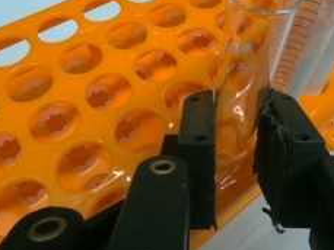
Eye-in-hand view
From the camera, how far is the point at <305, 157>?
7 centimetres

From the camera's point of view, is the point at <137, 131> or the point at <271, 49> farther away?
The point at <137, 131>

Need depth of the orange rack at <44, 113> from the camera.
13 centimetres

